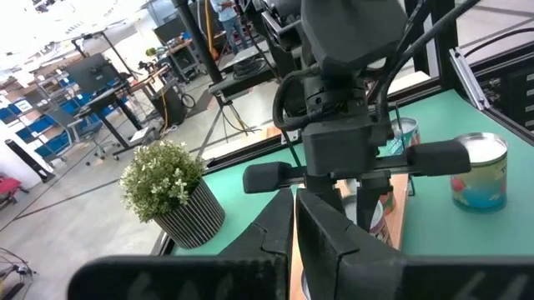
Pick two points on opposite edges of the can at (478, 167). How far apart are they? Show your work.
Physical span ≈ 11.2 cm
Edge pixels: (478, 132), (478, 211)
Span in pixels = 211 - 132 = 79 px
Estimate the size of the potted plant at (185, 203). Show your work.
Physical span ≈ 23.0 cm
Edge pixels: (134, 157), (216, 231)
Span in pixels = √((216 - 134)² + (231 - 157)²) = 110 px
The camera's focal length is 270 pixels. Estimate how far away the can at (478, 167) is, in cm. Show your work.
Depth = focal length × physical span / span in pixels = 270 × 11.2 / 79 = 38.3 cm
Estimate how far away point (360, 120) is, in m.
0.200
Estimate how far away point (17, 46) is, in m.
4.294
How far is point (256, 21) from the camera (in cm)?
45.3
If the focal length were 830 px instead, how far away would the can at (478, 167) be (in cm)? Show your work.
Depth = focal length × physical span / span in pixels = 830 × 11.2 / 79 = 117.7 cm
